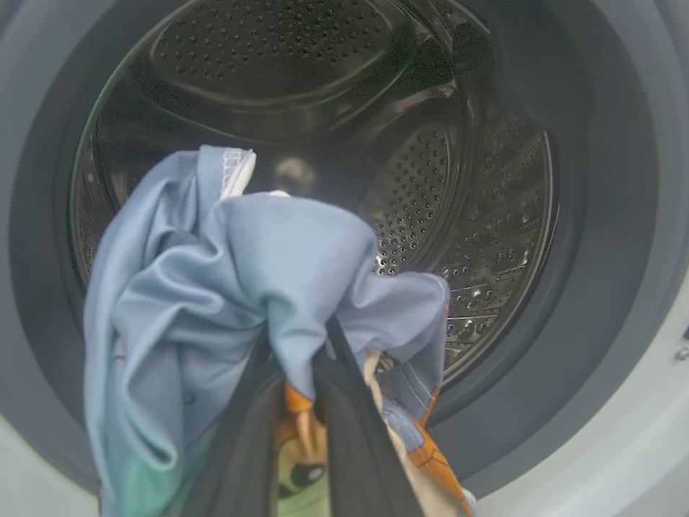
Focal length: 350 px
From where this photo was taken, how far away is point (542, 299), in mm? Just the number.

243

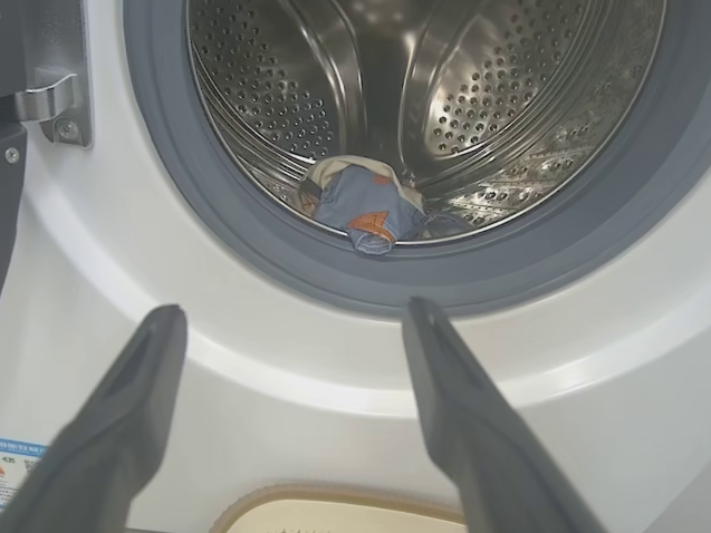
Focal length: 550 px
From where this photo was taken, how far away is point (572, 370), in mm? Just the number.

405

